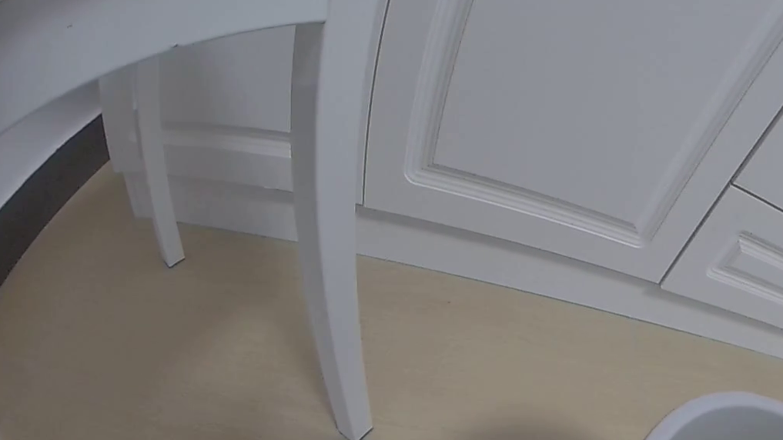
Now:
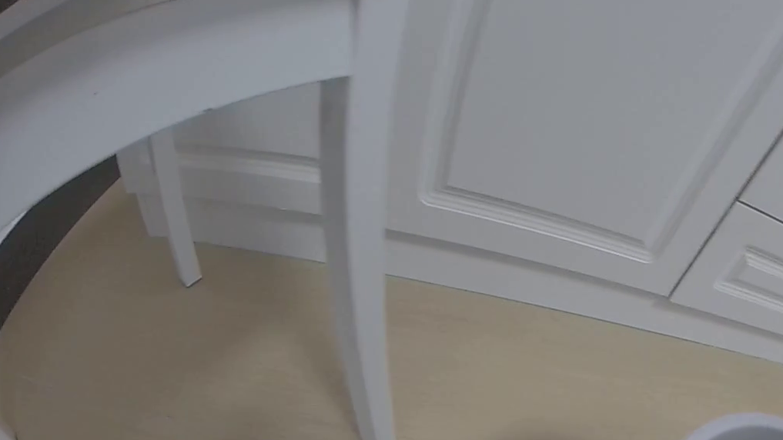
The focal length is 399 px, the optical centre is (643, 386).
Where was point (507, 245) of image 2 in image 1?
[494, 226]
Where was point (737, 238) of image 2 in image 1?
[731, 224]
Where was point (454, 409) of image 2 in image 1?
[435, 393]
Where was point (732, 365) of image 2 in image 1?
[724, 356]
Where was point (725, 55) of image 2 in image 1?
[720, 32]
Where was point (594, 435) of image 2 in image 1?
[580, 423]
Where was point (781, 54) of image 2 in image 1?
[778, 33]
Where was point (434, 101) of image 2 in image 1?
[421, 76]
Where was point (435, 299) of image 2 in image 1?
[419, 282]
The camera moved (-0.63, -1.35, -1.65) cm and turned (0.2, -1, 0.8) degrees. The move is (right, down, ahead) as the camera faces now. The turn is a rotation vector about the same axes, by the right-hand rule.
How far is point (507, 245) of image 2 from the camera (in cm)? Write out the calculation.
In image 1: (494, 226)
Lens distortion: too large to triangulate
Estimated depth ≈ 47.0 cm
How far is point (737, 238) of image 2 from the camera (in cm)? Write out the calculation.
In image 1: (731, 224)
Lens distortion: too large to triangulate
Estimated depth ≈ 50.9 cm
